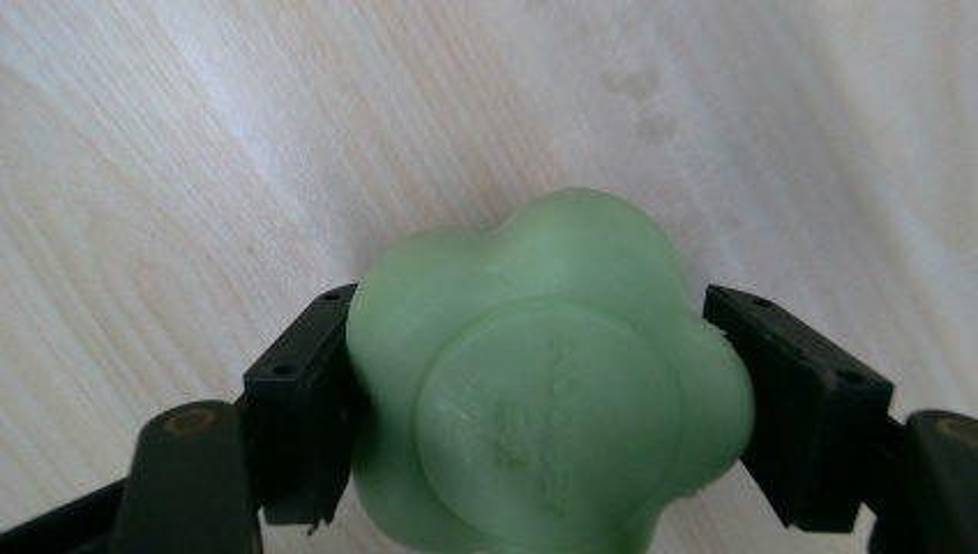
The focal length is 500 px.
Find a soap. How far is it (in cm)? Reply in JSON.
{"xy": [559, 386], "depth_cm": 6.5}
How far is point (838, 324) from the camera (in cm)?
12.0
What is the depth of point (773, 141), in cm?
11.1
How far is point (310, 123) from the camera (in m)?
0.108
